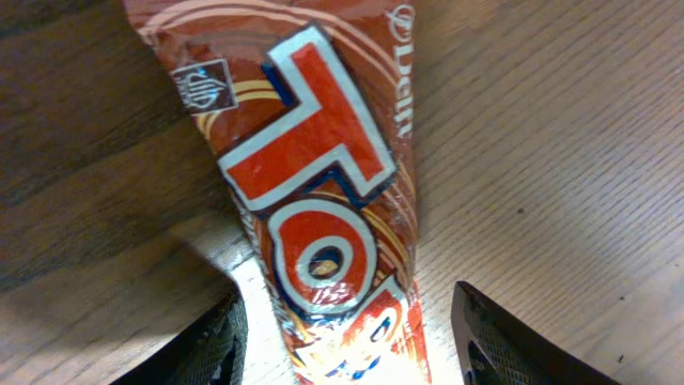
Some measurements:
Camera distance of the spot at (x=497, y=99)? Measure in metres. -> Around 0.103 metres.
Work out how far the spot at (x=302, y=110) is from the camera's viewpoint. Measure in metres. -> Roughly 0.060 metres from the viewpoint.
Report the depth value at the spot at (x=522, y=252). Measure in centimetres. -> Roughly 13.3 centimetres from the viewpoint.
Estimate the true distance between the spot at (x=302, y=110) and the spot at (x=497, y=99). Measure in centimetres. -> Estimated: 7.0 centimetres.
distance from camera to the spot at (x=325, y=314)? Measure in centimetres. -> 7.7 centimetres, roughly.
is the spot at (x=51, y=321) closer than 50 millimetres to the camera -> Nope
